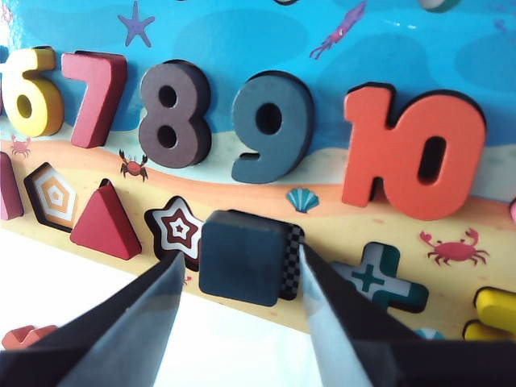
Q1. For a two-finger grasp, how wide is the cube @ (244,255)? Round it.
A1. 0.03 meters.

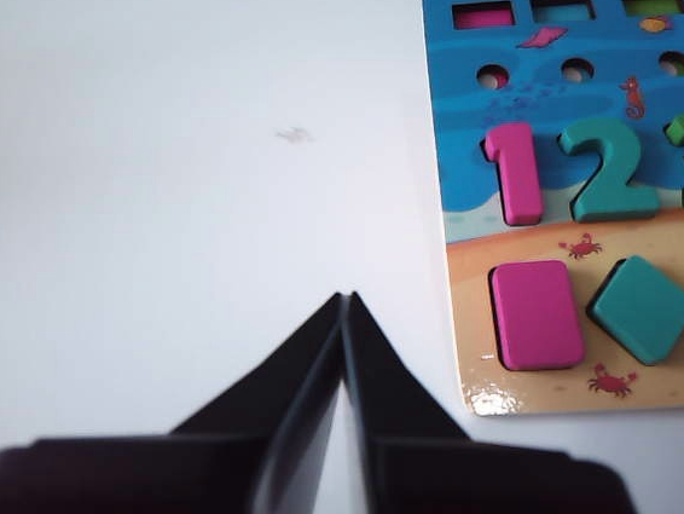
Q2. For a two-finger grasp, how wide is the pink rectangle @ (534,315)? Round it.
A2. 0.03 meters.

